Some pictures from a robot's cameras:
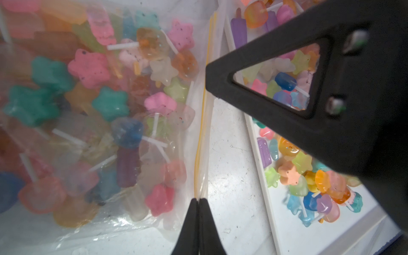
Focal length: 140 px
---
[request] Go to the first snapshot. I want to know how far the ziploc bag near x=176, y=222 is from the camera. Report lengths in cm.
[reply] 12.9 cm
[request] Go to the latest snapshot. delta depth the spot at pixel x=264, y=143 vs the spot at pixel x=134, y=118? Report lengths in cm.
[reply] 4.5 cm
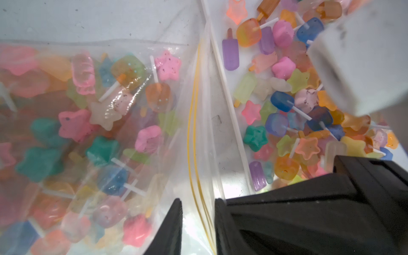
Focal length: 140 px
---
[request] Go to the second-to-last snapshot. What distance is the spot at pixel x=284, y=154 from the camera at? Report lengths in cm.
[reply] 15.2 cm
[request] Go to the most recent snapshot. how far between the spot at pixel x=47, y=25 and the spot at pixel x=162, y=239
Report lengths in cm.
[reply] 16.6 cm
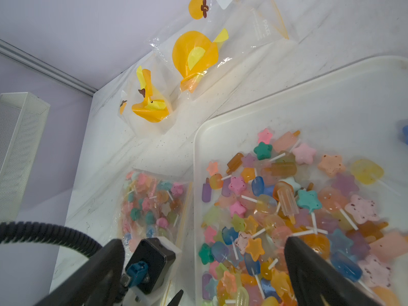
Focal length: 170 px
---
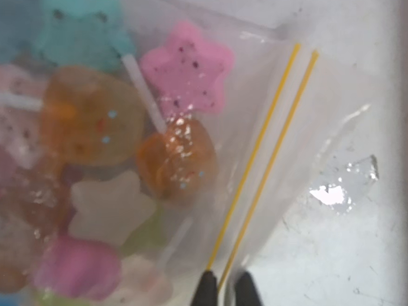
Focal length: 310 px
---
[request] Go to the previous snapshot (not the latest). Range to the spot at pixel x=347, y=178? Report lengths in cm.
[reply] 17.6 cm
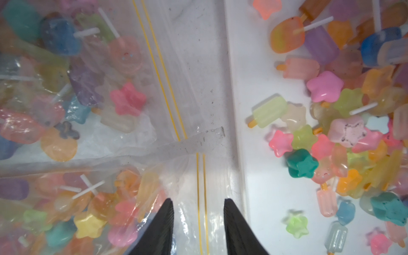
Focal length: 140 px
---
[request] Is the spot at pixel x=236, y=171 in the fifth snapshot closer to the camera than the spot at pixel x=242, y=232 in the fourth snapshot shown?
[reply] nope
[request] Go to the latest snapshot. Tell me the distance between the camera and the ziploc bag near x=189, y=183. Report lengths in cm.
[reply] 13.3 cm
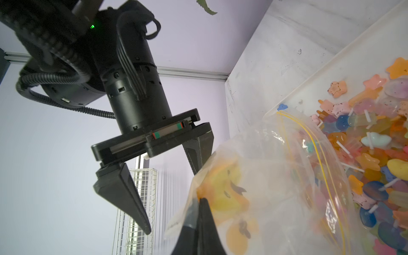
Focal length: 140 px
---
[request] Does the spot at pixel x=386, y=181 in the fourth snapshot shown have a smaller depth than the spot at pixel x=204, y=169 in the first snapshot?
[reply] yep
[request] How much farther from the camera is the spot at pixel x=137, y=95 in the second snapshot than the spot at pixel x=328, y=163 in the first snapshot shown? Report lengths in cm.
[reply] 6.1 cm
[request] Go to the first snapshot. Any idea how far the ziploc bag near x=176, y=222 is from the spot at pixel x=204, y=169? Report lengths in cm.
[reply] 5.1 cm
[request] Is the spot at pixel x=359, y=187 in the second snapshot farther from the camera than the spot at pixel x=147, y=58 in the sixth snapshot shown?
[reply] nope
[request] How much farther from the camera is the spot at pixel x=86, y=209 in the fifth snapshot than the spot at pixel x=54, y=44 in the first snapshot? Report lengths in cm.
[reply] 2.1 cm
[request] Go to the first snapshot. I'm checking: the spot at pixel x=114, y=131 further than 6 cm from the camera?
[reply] yep
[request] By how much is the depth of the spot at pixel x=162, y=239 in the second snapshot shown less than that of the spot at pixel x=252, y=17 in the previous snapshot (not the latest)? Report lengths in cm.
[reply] 4.6 cm
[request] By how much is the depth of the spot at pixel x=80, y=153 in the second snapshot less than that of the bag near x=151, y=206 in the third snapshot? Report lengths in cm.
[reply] 22.0 cm
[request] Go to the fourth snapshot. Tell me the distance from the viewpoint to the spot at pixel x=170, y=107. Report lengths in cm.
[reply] 8.2 cm
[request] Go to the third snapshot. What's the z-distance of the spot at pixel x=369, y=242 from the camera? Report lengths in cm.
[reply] 15.6 cm
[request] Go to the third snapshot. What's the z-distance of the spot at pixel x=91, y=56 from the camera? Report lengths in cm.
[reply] 56.0 cm
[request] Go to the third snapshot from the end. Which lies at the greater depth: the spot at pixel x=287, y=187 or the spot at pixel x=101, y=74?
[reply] the spot at pixel x=287, y=187
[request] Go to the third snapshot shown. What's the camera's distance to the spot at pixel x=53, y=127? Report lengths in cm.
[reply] 60.6 cm
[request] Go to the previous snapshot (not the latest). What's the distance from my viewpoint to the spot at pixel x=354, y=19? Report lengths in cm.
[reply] 10.5 cm
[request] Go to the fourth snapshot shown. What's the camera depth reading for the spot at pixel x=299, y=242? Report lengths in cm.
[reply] 11.1 cm
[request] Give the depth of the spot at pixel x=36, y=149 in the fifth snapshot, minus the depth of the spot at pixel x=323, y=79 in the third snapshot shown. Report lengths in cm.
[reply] -9.3 cm
